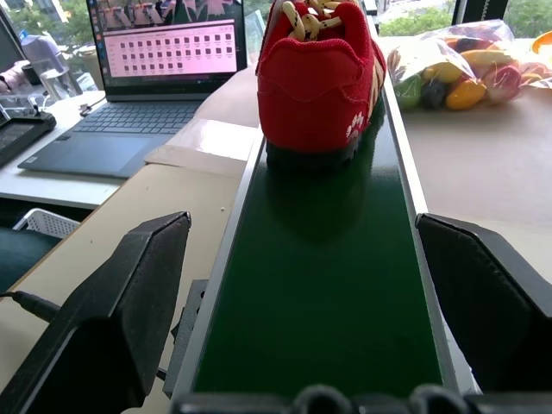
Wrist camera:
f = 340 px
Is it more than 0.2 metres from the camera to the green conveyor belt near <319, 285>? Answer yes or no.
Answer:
No
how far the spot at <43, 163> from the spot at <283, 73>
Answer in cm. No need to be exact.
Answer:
They're about 56 centimetres apart.
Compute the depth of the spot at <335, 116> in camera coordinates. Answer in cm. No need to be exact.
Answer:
Its depth is about 13 centimetres.
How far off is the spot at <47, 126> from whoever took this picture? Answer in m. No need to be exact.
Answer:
The spot at <47, 126> sits about 0.64 metres away.
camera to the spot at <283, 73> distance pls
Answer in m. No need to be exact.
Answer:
Depth: 0.12 metres.
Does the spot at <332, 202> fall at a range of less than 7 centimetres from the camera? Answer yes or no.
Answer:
No
